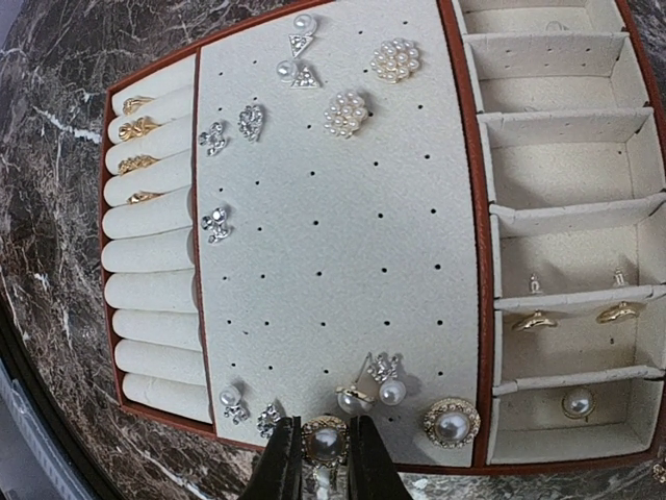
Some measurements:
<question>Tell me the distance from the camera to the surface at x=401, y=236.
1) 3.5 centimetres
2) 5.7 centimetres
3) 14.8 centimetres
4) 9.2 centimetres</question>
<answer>4</answer>
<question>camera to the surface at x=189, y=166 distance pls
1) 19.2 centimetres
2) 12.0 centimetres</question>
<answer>2</answer>
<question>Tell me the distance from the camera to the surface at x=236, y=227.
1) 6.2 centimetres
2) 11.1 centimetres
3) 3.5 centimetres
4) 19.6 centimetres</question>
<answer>2</answer>
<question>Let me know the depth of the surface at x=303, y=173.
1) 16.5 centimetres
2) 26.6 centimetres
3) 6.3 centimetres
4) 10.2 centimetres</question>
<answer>4</answer>
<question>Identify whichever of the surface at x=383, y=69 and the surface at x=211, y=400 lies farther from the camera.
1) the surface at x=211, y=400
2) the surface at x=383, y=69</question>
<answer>1</answer>
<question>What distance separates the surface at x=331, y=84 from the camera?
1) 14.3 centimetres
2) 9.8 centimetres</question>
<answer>2</answer>
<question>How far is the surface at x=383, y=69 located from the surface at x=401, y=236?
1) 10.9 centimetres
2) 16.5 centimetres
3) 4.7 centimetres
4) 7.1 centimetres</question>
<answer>3</answer>
